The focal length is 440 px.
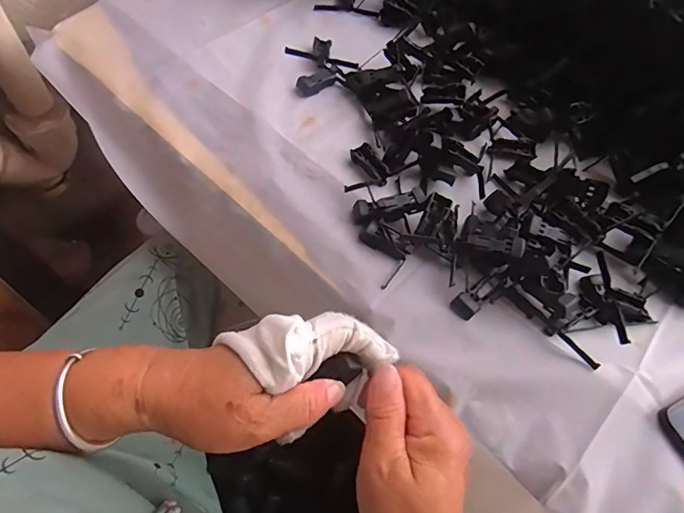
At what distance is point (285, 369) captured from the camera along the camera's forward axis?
0.764 ft

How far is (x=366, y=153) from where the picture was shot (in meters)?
0.45

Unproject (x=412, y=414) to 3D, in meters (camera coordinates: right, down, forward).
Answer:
(0.040, 0.090, 0.254)

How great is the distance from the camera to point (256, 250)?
41.0cm

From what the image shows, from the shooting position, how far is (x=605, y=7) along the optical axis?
476mm

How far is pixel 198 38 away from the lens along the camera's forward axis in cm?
51.5

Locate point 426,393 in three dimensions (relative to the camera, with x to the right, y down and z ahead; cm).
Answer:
(4.8, 7.9, 25.7)

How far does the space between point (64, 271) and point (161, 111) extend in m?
0.53

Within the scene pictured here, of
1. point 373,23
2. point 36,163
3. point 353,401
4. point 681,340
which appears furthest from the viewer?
point 36,163

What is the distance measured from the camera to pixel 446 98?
1.587 ft

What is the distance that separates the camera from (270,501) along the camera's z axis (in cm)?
46.1

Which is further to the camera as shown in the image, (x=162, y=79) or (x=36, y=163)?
(x=36, y=163)

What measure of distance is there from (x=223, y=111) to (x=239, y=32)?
5.27 inches

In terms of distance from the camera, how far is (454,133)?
1.547 feet

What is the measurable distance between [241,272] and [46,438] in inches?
7.91

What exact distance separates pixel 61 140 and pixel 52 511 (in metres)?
0.59

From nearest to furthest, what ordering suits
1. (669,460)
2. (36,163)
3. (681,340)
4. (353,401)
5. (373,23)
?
(353,401) → (669,460) → (681,340) → (373,23) → (36,163)

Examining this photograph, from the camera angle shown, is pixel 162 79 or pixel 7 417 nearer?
pixel 7 417

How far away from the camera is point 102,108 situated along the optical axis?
1.554 ft

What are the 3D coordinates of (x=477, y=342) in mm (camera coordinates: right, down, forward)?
(111, 71, 366)

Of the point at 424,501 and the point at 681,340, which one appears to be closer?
the point at 424,501

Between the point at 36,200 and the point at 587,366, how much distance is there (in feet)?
2.80

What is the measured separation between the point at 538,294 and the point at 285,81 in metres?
0.35
